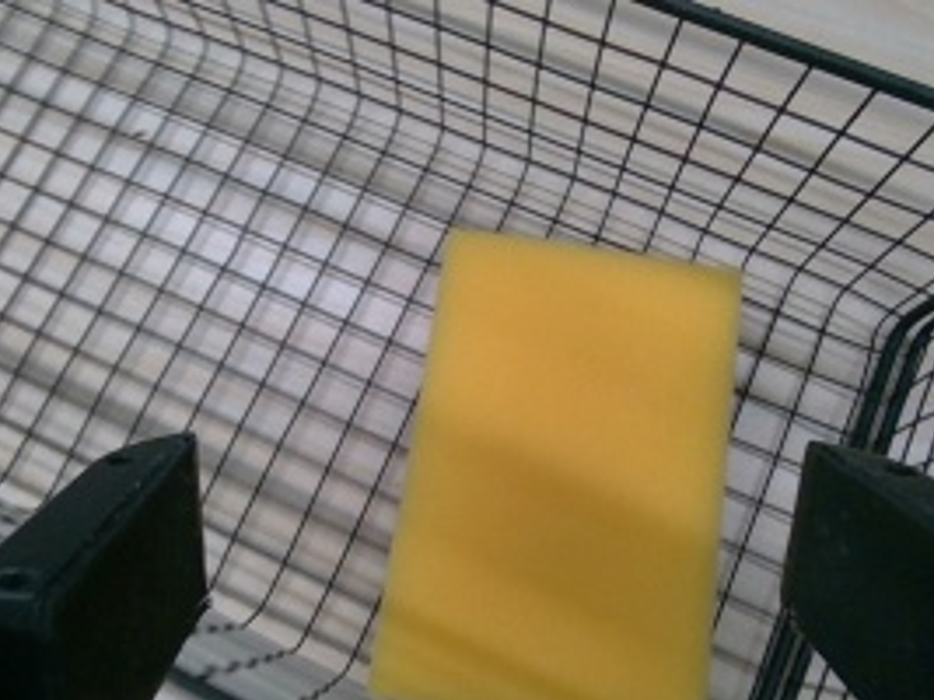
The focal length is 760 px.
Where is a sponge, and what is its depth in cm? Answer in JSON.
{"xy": [547, 621], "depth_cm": 15.5}
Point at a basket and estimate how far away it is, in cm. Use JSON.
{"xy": [68, 218], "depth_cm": 22.3}
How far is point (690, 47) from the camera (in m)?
0.226
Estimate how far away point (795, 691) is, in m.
0.180
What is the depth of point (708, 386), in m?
0.165
